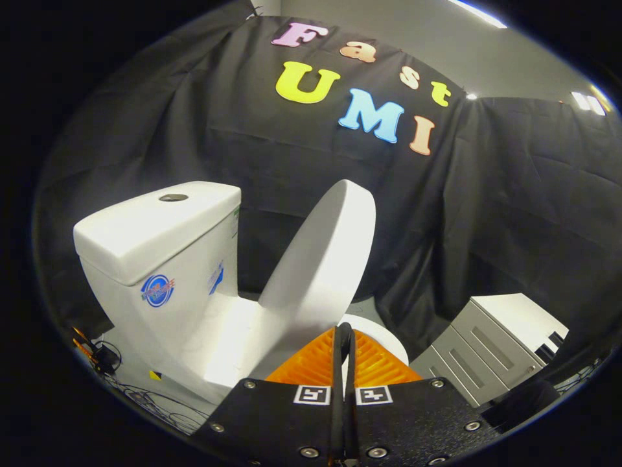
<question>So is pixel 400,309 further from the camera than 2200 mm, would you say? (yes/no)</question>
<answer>no</answer>
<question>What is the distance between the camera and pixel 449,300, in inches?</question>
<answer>about 39.8 in</answer>
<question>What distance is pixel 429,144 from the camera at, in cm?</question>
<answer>about 113.3 cm</answer>
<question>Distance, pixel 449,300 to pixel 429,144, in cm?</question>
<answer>about 116.9 cm</answer>
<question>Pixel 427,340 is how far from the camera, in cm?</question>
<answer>about 105.4 cm</answer>
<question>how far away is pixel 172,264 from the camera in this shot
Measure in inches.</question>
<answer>about 7.8 in</answer>
